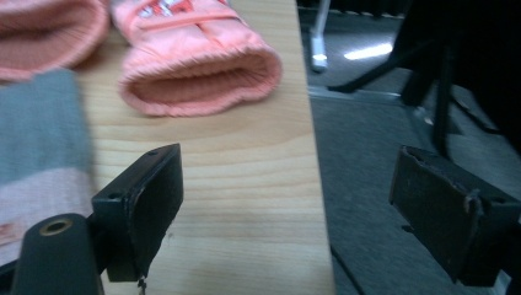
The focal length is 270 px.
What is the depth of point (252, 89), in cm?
18.7
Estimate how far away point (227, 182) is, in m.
0.146
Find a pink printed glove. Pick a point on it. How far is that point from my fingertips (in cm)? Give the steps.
Where the fingertips would meet: pixel (281, 162), depth ≈ 11.2 cm
Pink printed glove: pixel (202, 64), depth ≈ 15.3 cm
Forward = object depth − fingertip depth = 15.3 − 11.2 = 4.1 cm
Right of the fingertips ≈ -4.2 cm
Down from the fingertips ≈ -5.4 cm
Straight-line distance = √(forward² + right² + down²) = √(4.1² + (-4.2)² + (-5.4)²) = 8.0 cm
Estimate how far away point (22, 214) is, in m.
0.107
